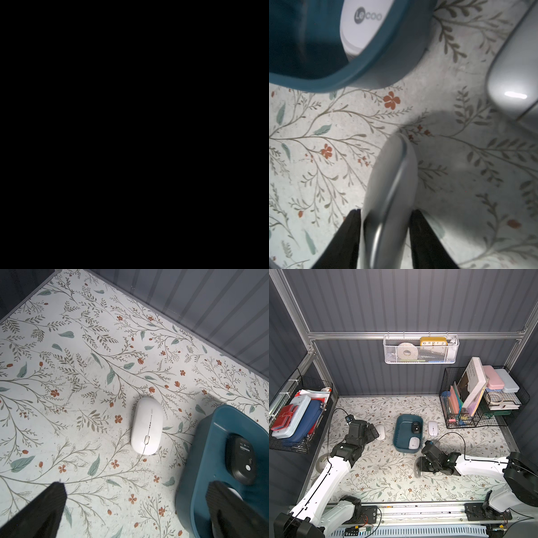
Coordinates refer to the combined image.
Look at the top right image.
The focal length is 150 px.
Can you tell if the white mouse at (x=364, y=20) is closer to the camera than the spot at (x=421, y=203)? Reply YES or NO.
YES.
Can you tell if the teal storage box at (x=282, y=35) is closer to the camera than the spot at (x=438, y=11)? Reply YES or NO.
NO.
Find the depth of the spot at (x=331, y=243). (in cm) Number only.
6.4
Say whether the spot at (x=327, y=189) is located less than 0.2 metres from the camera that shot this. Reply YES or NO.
YES.
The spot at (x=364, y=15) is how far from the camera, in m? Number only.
0.089
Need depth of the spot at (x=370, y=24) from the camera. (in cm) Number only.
8.8
